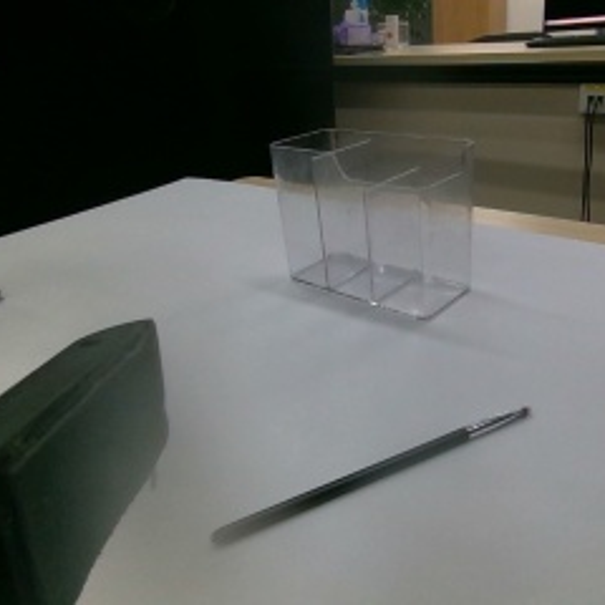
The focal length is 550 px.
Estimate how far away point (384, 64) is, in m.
1.319
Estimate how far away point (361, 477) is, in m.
0.229
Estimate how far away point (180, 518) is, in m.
0.218
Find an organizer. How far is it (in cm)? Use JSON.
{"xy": [374, 187], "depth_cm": 32.1}
